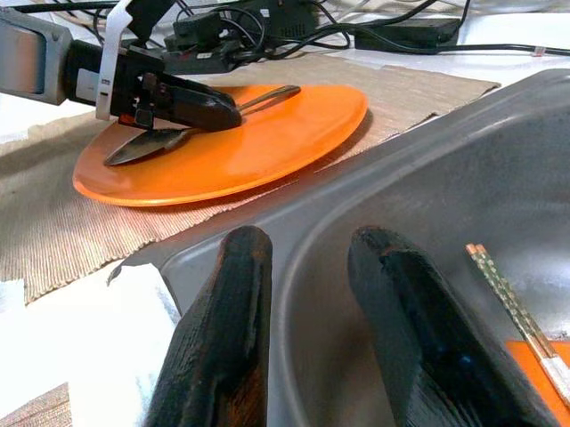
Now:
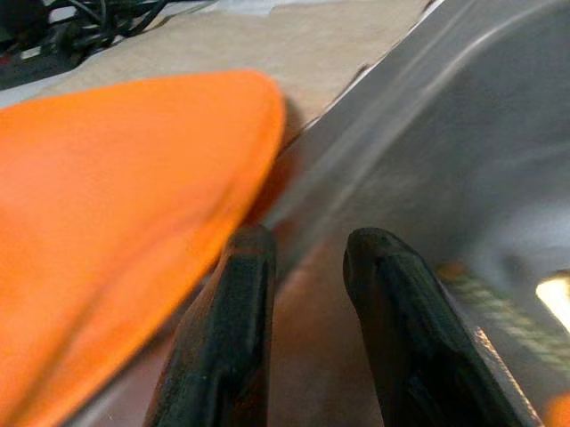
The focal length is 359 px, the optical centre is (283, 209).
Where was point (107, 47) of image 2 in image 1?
[256, 63]
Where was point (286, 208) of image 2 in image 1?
[371, 168]
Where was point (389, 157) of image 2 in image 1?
[434, 164]
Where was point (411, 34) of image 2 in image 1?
[471, 102]
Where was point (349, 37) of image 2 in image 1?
[431, 96]
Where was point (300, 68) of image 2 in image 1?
[394, 106]
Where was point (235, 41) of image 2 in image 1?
[352, 81]
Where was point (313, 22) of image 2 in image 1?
[409, 81]
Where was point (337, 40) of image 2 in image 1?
[422, 96]
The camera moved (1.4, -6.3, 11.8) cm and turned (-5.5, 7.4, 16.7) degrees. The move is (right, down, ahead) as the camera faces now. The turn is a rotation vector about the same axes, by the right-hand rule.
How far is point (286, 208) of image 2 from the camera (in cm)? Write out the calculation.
In image 1: (371, 168)
Lens distortion: small
With the camera's turn undone = (371, 168) rotated by (5.5, -7.4, -16.7) degrees = (305, 117)
Shift in y = 117 - 208 = -91 px
Pixels from centre = 117 - 209 = -92 px
Depth = (focal length × move down - pixels from centre × move ahead) / shift = (359 × (-6.3) - (-92) × 11.8) / (-91) = (-2261.7 - (-1085.6)) / (-91) = -1176.1 / (-91) = 12.9 cm
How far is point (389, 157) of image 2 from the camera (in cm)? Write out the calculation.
In image 1: (434, 164)
Lens distortion: small
With the camera's turn undone = (434, 164) rotated by (5.5, -7.4, -16.7) degrees = (362, 97)
Shift in y = 97 - 157 = -60 px
Pixels from centre = 97 - 209 = -112 px
Depth = (focal length × move down - pixels from centre × move ahead) / shift = (359 × (-6.3) - (-112) × 11.8) / (-60) = (-2261.7 - (-1321.6)) / (-60) = -940.1 / (-60) = 15.7 cm
